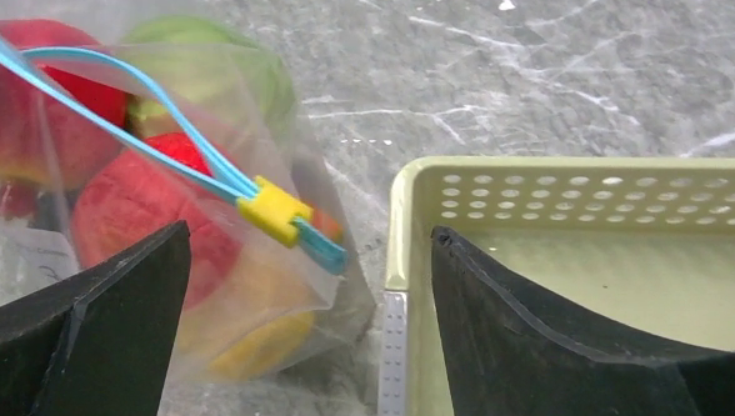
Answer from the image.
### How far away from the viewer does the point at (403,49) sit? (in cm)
About 38 cm from the camera.

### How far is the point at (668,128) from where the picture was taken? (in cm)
Looks like 34 cm.

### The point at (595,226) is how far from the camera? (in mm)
Its depth is about 317 mm.

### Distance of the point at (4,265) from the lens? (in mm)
That's 362 mm.

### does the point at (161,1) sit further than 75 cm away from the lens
no

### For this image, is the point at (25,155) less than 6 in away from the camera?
no

